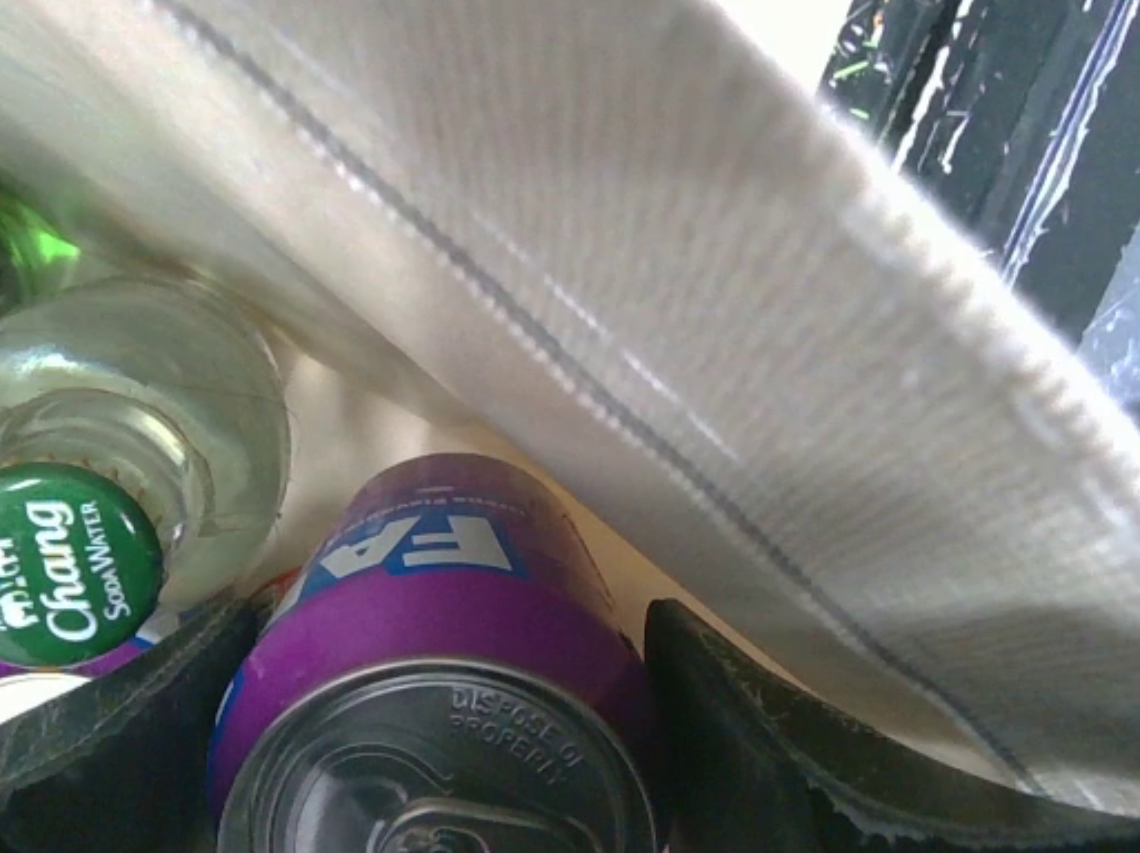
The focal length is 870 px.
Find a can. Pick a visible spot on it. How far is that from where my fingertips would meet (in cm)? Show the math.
Where the fingertips would meet: pixel (454, 622), depth ≈ 14.8 cm
Can: pixel (434, 751), depth ≈ 9.6 cm
Forward = object depth - fingertip depth = 9.6 - 14.8 = -5.2 cm
Right of the fingertips ≈ 0.1 cm
Down from the fingertips ≈ 0.6 cm
Distance = sqrt(forward^2 + right^2 + down^2) = sqrt((-5.2)^2 + 0.1^2 + 0.6^2) = 5.2 cm
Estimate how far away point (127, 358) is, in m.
0.14
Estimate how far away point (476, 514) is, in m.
0.14
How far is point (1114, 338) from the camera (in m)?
0.35
